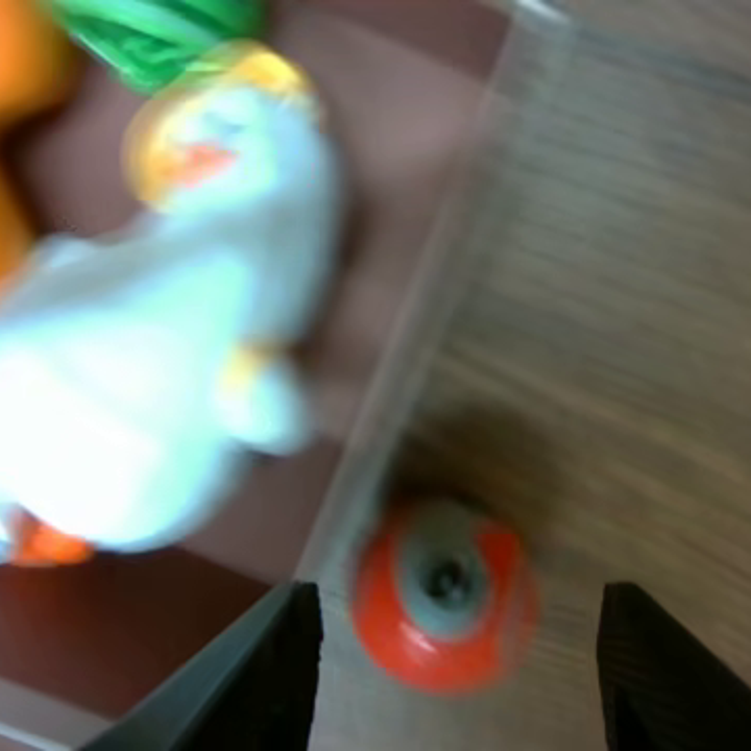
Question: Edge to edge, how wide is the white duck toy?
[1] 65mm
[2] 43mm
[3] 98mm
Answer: 1

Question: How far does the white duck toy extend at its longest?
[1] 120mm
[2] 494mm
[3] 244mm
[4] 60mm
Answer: 1

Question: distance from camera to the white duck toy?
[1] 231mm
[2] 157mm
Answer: 2

